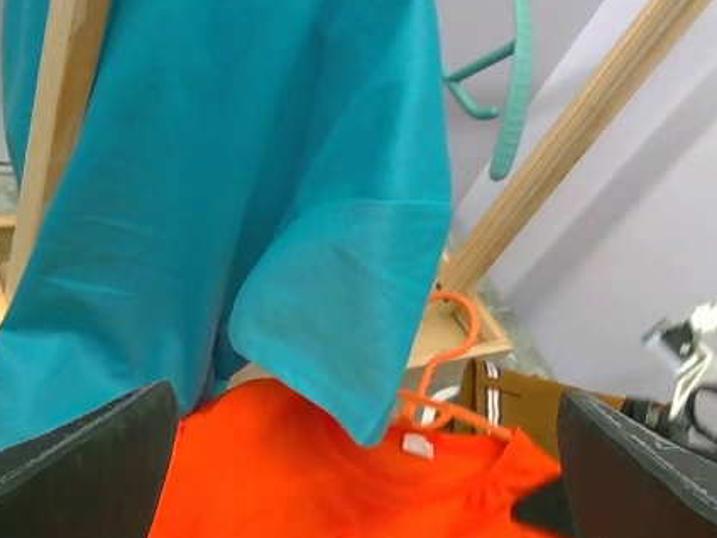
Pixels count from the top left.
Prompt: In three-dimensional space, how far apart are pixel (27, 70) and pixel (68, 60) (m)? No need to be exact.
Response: 0.09 metres

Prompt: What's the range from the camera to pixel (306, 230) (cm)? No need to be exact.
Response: 32 centimetres

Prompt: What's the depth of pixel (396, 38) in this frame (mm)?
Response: 296 millimetres

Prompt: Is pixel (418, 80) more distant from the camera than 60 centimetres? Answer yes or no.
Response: no

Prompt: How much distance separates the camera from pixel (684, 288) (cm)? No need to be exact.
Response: 80 centimetres

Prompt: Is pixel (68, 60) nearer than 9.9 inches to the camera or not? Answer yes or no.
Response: no

